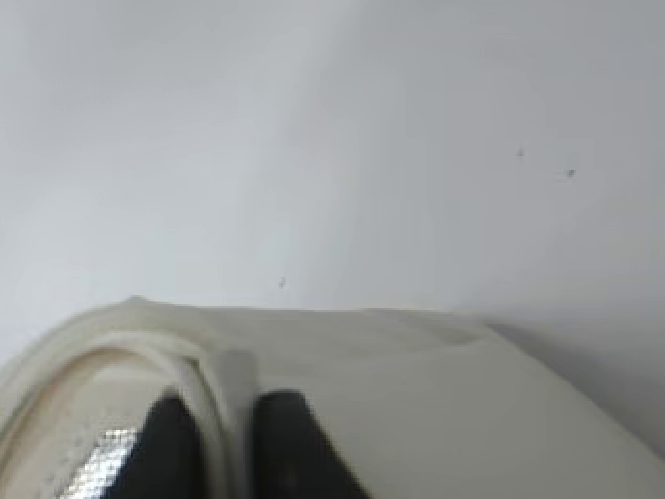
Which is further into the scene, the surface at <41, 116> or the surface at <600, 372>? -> the surface at <41, 116>
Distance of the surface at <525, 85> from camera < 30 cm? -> yes
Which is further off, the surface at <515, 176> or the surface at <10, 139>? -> the surface at <10, 139>
